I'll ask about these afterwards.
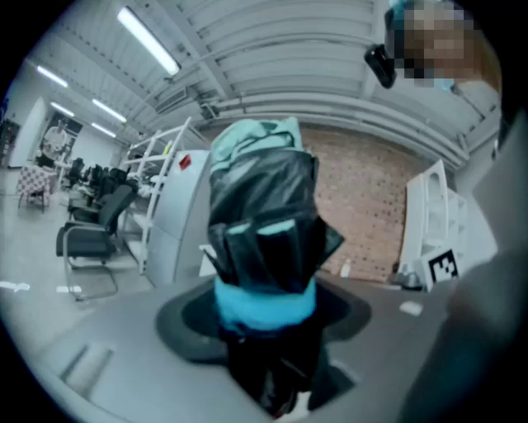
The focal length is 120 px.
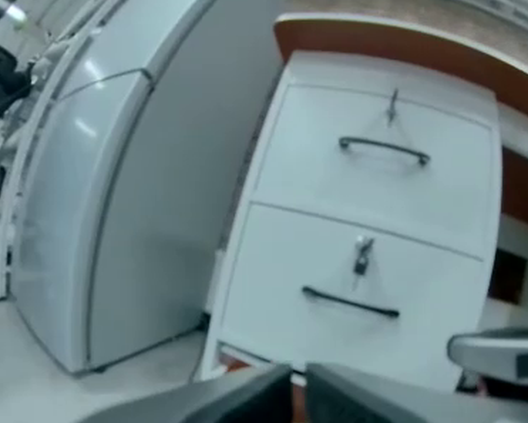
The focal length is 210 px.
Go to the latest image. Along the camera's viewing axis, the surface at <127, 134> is 16.5 inches out.
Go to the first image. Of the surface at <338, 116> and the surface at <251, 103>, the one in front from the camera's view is the surface at <338, 116>.
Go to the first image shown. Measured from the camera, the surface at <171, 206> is 40.4 inches away.
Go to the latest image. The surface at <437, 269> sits 7.4 inches from the camera.
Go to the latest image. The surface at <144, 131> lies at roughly 17.9 inches from the camera.
